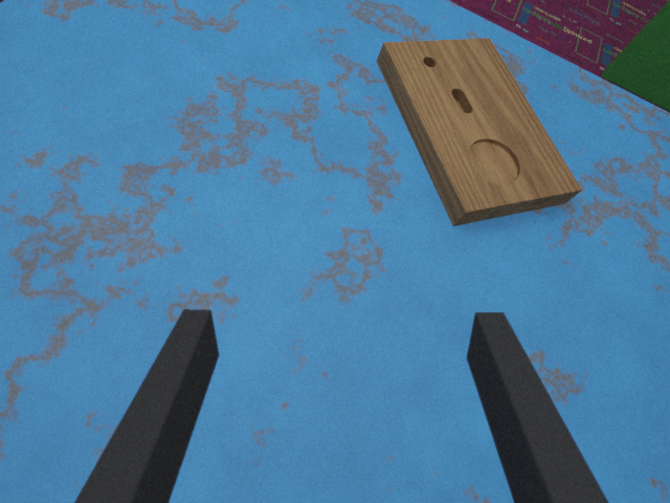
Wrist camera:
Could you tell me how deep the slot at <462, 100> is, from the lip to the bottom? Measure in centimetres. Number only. 1
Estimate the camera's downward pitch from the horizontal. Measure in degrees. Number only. 61
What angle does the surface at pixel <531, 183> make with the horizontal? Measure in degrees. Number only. 0
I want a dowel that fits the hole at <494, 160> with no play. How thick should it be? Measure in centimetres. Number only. 5
